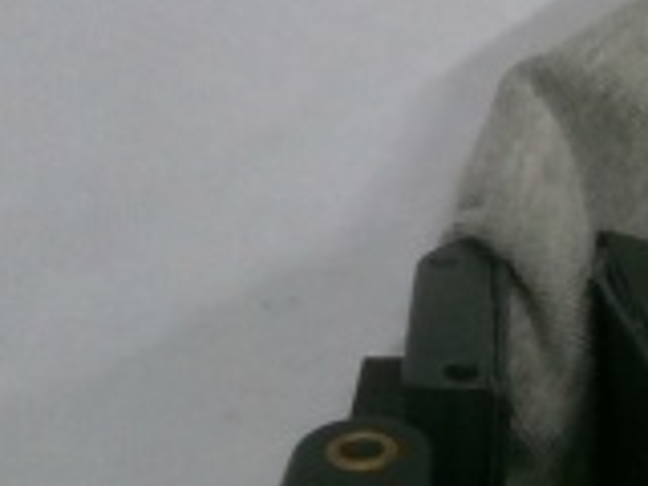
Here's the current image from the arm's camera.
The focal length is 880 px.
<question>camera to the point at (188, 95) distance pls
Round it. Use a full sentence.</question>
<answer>The z-distance from the camera to the point at (188, 95) is 0.12 metres.</answer>
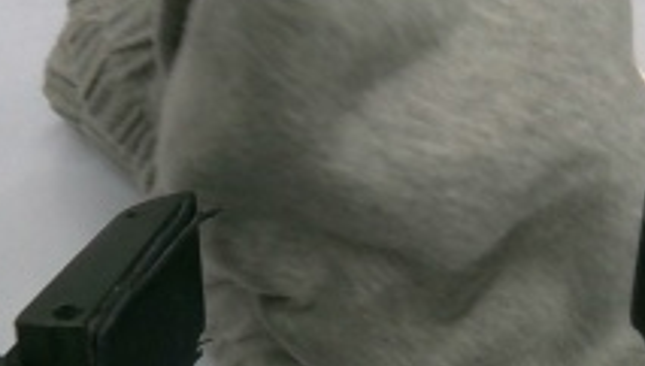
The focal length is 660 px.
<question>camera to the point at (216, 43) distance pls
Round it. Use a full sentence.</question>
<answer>The z-distance from the camera to the point at (216, 43) is 0.09 metres.</answer>
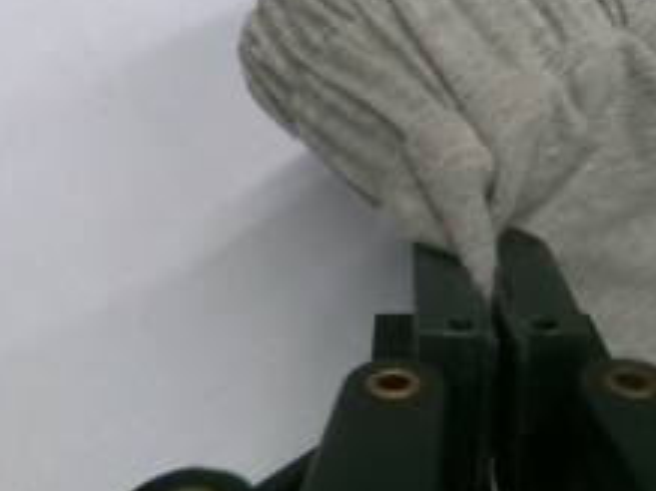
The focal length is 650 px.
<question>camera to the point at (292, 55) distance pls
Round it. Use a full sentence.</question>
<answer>The z-distance from the camera to the point at (292, 55) is 0.11 metres.</answer>
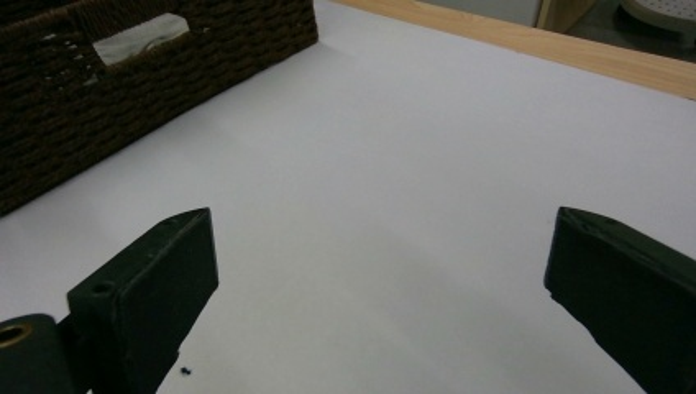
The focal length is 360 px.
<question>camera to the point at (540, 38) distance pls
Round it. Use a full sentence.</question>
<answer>The z-distance from the camera to the point at (540, 38) is 0.41 metres.</answer>
